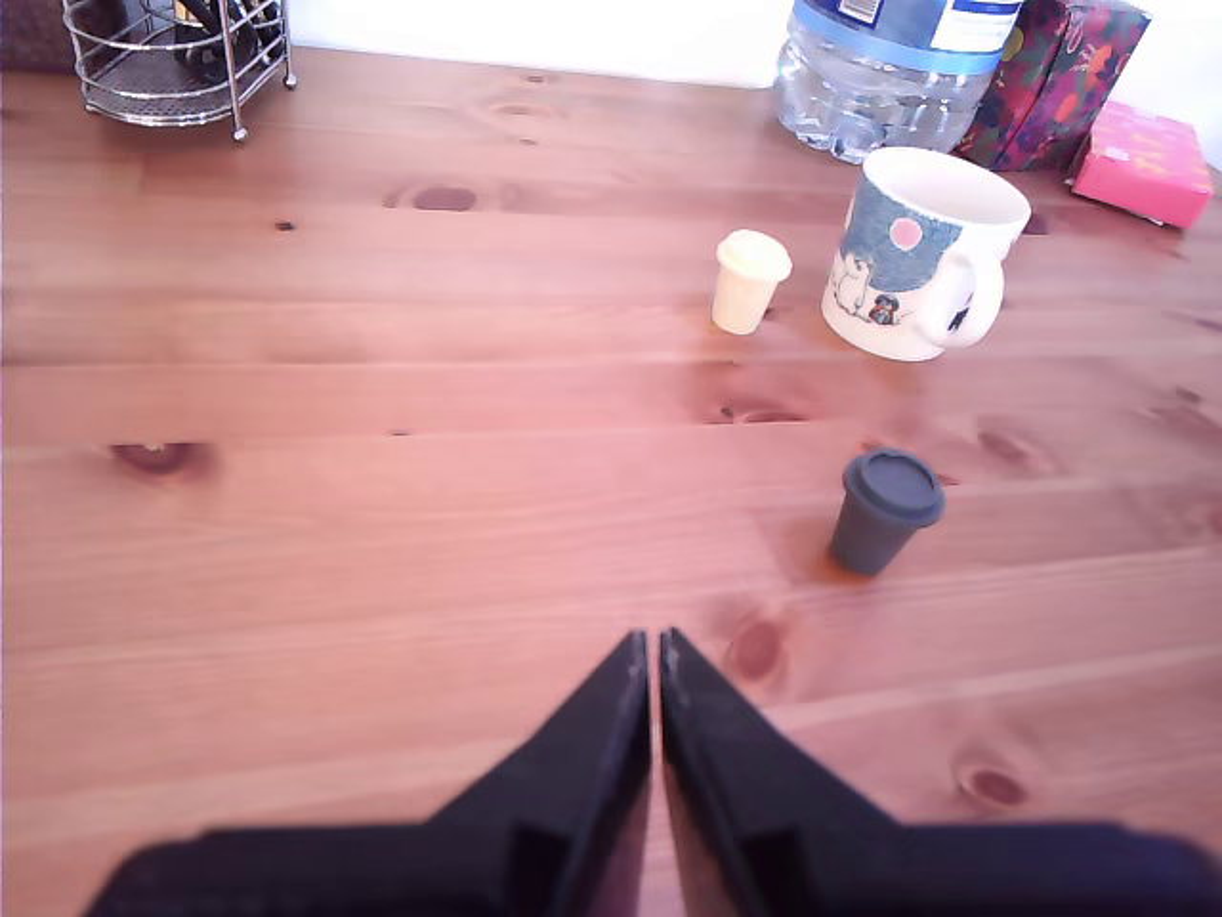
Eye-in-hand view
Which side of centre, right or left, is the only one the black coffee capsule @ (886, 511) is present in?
right
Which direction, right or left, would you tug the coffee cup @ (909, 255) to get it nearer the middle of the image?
left
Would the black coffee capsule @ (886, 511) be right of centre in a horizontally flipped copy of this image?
no
